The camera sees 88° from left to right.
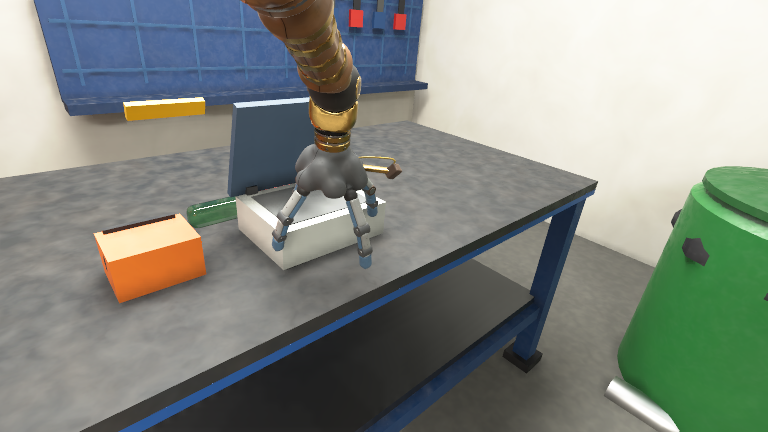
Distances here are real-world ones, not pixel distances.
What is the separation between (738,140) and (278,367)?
251.3cm

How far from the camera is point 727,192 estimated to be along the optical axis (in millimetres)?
1291

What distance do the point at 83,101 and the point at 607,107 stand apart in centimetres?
294.6

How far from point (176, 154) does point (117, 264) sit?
76.8 cm

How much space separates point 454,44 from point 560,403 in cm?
271.3

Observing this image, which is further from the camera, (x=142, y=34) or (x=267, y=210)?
(x=142, y=34)

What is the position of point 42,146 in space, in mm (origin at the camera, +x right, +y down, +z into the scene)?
(-1747, -355, 2031)

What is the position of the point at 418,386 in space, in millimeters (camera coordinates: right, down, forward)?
(102, 503, 1171)

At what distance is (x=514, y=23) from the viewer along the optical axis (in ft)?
9.261

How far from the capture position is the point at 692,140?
223.7 centimetres

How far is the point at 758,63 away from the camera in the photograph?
196.6cm

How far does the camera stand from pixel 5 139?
6.324 feet

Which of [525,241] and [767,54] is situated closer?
[767,54]

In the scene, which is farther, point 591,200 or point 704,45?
point 591,200

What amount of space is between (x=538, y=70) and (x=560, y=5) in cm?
40.7

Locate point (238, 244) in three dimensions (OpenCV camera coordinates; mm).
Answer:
(-307, 60, 838)

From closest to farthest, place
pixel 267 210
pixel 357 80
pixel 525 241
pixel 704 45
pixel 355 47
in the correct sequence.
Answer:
pixel 357 80
pixel 267 210
pixel 704 45
pixel 525 241
pixel 355 47

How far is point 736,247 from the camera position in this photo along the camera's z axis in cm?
122.9

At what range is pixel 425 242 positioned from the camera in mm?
906

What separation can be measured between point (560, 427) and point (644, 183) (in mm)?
1705

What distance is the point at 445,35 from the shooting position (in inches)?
128.92

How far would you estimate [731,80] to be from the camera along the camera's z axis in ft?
6.742

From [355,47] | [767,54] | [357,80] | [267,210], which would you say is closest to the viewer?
[357,80]
